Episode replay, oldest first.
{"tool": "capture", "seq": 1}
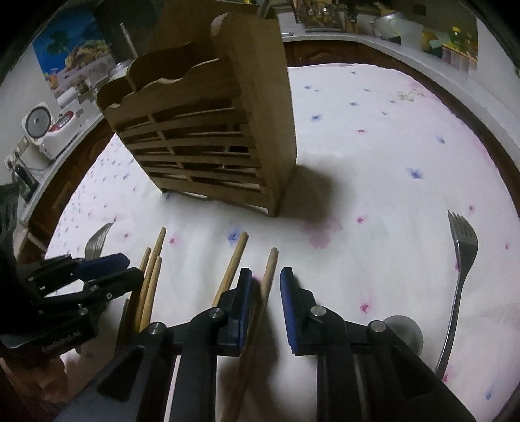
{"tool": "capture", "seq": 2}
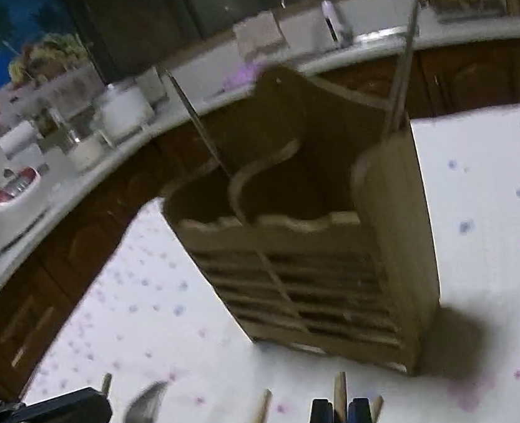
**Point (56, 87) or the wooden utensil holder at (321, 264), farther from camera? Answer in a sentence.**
Comparing how far point (56, 87) and the wooden utensil holder at (321, 264) are from the camera, the farther is point (56, 87).

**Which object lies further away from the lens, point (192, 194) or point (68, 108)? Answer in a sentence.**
Of point (192, 194) and point (68, 108), the one farther from the camera is point (68, 108).

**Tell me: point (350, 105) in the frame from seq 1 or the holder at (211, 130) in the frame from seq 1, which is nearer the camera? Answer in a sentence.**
Checking point (350, 105) in the frame from seq 1 against the holder at (211, 130) in the frame from seq 1, the one with less depth is the holder at (211, 130) in the frame from seq 1.

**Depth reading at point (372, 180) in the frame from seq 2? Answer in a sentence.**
In camera coordinates, point (372, 180) in the frame from seq 2 has a depth of 0.159 m.

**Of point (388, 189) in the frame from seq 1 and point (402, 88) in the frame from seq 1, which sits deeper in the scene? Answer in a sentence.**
Measured from the camera, the farther of point (388, 189) in the frame from seq 1 and point (402, 88) in the frame from seq 1 is point (402, 88) in the frame from seq 1.

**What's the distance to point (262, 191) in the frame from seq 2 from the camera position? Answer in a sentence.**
The camera is separated from point (262, 191) in the frame from seq 2 by 0.209 m.

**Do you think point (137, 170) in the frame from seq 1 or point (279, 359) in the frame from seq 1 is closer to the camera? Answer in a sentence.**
Between point (279, 359) in the frame from seq 1 and point (137, 170) in the frame from seq 1, the nearer to the camera turns out to be point (279, 359) in the frame from seq 1.

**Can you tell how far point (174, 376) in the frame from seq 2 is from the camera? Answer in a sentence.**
The range from the camera to point (174, 376) in the frame from seq 2 is 0.300 m.

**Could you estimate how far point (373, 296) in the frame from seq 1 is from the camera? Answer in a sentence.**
The distance from the camera to point (373, 296) in the frame from seq 1 comes out to 0.104 m.

